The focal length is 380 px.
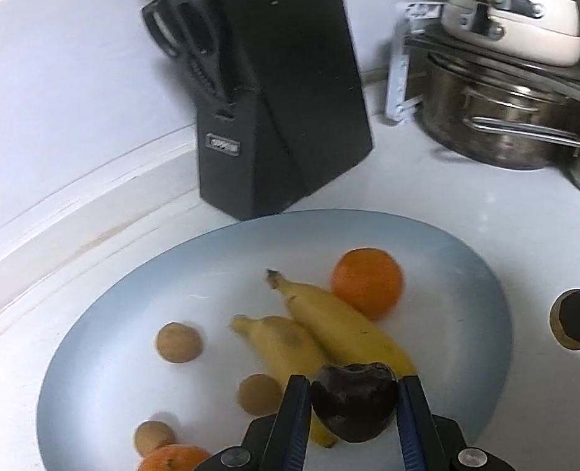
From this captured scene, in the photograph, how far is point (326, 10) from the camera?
25.8cm

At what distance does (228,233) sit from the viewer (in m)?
0.285

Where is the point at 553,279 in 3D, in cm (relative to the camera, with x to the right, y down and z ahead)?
(21.4, 3.0, 25.7)

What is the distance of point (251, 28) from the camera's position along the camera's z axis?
0.735 feet

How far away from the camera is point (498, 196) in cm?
35.1

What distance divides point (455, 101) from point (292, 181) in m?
0.214

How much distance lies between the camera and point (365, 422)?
4.11 inches

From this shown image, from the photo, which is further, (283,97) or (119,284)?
(283,97)

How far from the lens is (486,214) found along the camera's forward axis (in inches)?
12.81

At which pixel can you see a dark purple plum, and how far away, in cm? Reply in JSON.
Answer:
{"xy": [355, 403], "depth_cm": 10.4}

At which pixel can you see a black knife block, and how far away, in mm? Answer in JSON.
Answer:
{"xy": [284, 80], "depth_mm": 267}

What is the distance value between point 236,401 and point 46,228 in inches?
9.19

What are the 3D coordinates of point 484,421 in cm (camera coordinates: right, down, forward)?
(9.6, 9.3, 15.7)

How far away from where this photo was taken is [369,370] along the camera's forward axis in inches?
4.40

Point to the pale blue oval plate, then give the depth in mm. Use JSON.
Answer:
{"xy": [457, 266], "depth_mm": 251}

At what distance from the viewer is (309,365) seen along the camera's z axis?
0.191 metres

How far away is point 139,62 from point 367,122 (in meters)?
0.229

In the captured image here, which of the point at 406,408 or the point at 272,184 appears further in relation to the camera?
the point at 272,184

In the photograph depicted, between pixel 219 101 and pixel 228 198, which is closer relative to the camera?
pixel 219 101

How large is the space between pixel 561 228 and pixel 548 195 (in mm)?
61
